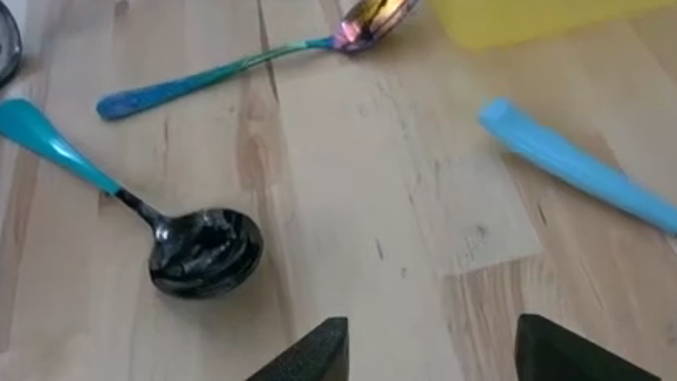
[request] After rotating the image 360 degrees, is the iridescent spoon near (383, 9) on the left or right of the blue-handled spoon near (206, 255)?
[reply] Right.
[request] Counting objects from the left edge of the photo, would the blue-handled spoon near (206, 255) be counted before the iridescent spoon near (383, 9)?
[reply] Yes.
